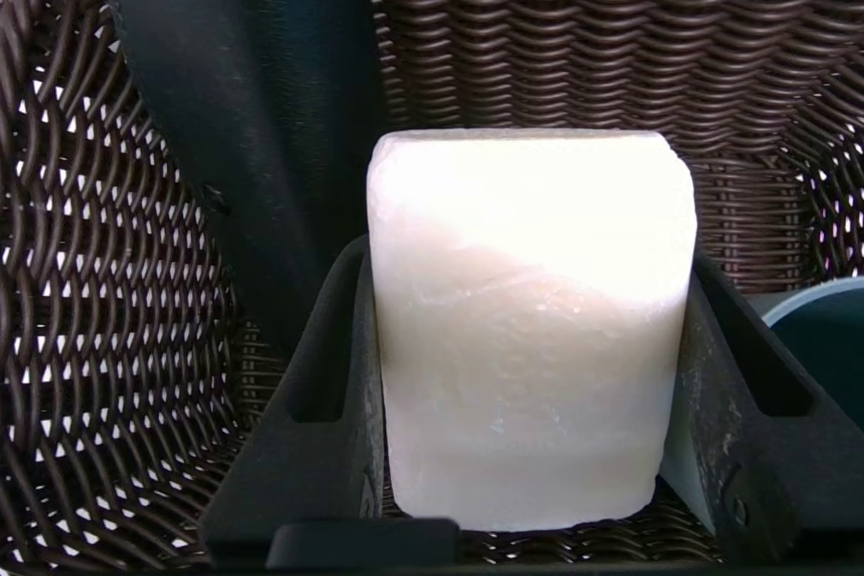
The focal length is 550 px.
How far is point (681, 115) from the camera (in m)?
0.211
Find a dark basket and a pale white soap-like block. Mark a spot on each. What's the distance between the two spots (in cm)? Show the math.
Dark basket: at (826, 74), depth ≈ 18.3 cm
Pale white soap-like block: at (534, 219), depth ≈ 10.2 cm
Offset in the image plane ≈ 12.0 cm
Depth offset = 18.3 - 10.2 = 8.1 cm
Straight-line distance = sqrt(offset in the image plane^2 + depth offset^2) = sqrt(12.0^2 + 8.1^2) = 14.5 cm
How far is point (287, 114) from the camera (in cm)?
12.3
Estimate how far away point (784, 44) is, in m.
0.172
